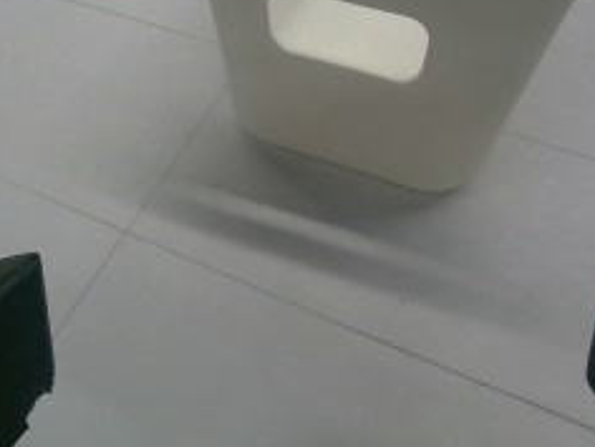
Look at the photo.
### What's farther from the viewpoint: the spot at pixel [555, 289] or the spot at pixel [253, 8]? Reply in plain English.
Looking at the spot at pixel [555, 289] and the spot at pixel [253, 8], the one further back is the spot at pixel [555, 289].

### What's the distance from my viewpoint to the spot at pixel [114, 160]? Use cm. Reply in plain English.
Measured from the camera, the spot at pixel [114, 160] is 20.2 cm away.

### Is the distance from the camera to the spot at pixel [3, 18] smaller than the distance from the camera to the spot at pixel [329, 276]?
No.

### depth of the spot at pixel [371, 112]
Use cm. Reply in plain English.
The camera depth at the spot at pixel [371, 112] is 16.4 cm.

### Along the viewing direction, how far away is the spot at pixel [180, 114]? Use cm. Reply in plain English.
The range from the camera to the spot at pixel [180, 114] is 21.3 cm.

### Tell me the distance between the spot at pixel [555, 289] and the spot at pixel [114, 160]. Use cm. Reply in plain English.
The real-world distance between the spot at pixel [555, 289] and the spot at pixel [114, 160] is approximately 15.8 cm.

